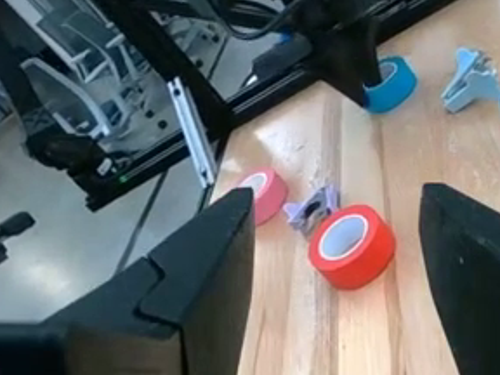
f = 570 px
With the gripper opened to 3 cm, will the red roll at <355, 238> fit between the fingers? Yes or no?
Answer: No.
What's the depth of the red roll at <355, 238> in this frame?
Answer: 42.6 cm.
